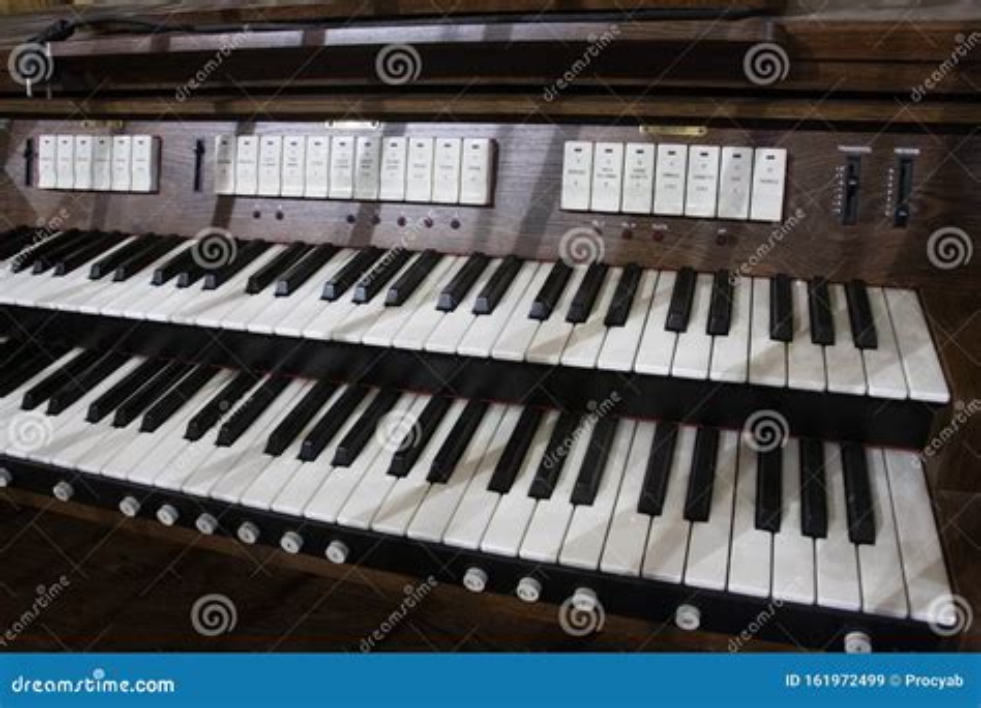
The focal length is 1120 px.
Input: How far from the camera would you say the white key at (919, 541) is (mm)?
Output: 814 mm.
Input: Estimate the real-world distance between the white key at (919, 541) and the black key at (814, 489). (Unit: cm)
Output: 8.4 cm.
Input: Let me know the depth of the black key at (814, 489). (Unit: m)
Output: 0.858 m.
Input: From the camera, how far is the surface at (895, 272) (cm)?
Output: 93.9 cm.
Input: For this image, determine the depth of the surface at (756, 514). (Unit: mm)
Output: 844 mm.
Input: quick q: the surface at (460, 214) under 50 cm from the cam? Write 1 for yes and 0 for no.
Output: 0
